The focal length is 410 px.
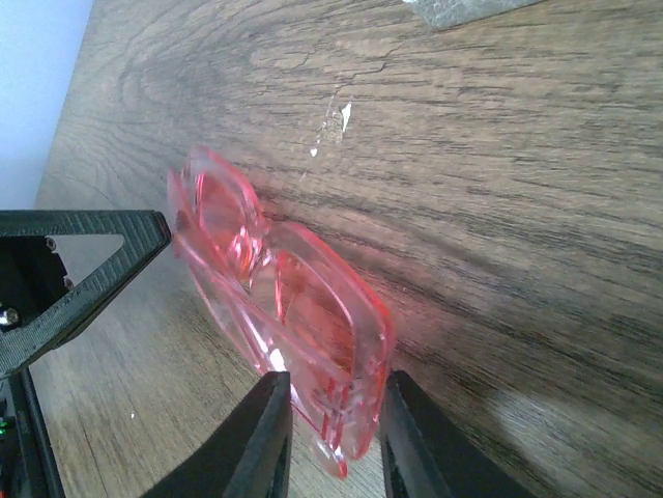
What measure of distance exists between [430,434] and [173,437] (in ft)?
0.520

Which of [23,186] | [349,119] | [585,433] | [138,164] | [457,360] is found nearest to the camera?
[585,433]

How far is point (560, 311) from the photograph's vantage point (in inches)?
3.41

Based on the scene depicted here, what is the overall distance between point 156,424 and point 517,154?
19.6 centimetres

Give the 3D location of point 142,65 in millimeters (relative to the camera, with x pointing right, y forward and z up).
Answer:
(-147, 315, 144)

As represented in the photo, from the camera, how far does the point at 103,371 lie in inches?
10.00

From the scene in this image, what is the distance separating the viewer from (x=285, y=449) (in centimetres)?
8.7

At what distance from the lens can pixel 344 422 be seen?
0.368 feet

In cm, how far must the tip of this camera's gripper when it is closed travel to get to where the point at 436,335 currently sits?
3.1

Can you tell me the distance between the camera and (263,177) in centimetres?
17.2

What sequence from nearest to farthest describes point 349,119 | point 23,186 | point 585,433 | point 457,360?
point 585,433 < point 457,360 < point 349,119 < point 23,186

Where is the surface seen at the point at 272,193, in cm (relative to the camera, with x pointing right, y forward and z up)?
(-2.3, 16.5, 2.3)

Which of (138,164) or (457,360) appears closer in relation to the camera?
(457,360)

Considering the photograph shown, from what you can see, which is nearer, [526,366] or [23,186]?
[526,366]

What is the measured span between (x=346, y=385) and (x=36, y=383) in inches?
14.45

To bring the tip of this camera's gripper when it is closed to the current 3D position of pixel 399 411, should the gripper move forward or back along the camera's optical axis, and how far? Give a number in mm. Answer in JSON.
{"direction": "back", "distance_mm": 18}

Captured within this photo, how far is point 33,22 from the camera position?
1.624 feet

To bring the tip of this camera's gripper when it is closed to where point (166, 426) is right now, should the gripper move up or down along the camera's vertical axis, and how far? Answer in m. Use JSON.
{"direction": "down", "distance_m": 0.050}

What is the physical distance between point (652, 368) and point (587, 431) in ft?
0.056

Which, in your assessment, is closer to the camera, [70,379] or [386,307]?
[386,307]

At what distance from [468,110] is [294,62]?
92mm

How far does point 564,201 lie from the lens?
0.296 feet

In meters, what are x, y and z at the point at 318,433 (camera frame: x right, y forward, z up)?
(-0.003, 0.118, -0.054)

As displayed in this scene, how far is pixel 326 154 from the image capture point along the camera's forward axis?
0.484 feet

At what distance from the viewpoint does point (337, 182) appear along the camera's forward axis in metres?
0.141

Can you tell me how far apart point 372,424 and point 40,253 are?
0.161 meters

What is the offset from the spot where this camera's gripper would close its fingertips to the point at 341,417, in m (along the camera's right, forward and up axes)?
(0.002, 0.017, -0.013)
